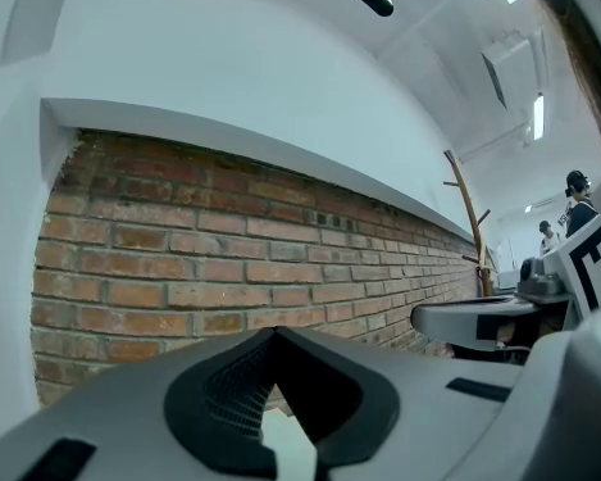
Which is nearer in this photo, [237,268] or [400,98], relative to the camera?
[237,268]

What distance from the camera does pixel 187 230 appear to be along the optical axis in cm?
37.9

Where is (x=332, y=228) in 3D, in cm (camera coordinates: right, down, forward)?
(10.6, -3.8, 64.4)

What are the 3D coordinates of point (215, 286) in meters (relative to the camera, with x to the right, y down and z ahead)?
(-0.181, 0.102, 0.389)

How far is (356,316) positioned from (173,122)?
0.724 m

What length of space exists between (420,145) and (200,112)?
4.007 feet

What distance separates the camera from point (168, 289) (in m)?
0.327

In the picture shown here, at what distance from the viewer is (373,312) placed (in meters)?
0.667

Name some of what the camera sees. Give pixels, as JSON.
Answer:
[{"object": "sheet", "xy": [292, 476]}]

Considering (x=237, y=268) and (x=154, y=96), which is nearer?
(x=154, y=96)

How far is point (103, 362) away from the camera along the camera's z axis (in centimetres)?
21.3

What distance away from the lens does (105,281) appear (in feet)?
0.836

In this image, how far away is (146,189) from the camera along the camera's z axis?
0.339 metres

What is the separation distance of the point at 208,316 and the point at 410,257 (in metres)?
0.952

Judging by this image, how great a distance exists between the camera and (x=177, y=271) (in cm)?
34.7

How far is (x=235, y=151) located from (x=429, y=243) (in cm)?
125.9

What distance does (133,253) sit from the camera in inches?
11.83

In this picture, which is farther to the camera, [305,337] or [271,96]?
[271,96]
